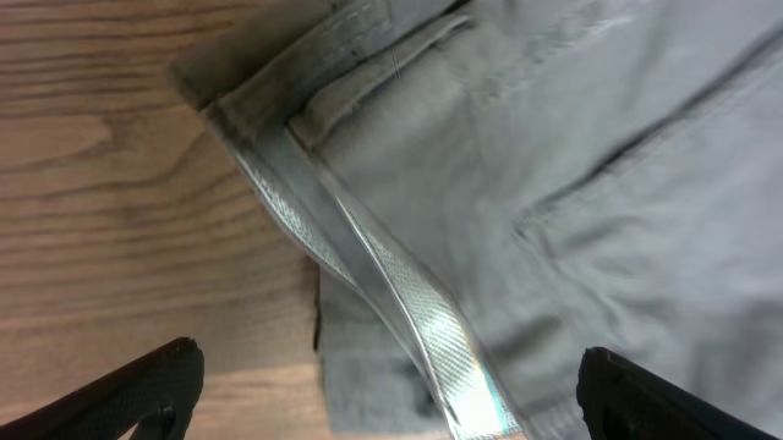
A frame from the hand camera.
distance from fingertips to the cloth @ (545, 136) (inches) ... 4.7
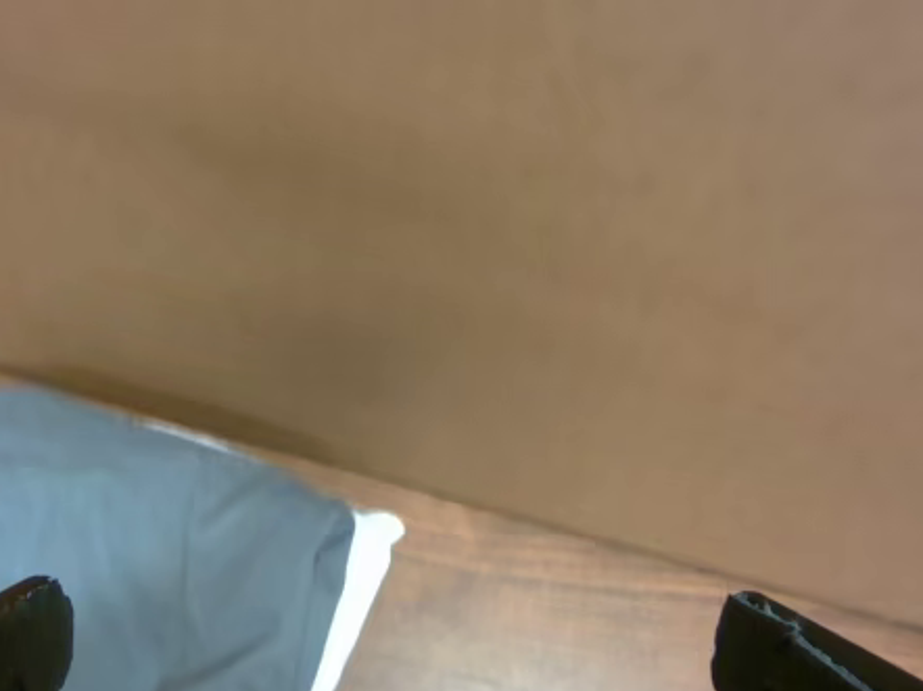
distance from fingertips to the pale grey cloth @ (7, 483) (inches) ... 11.9
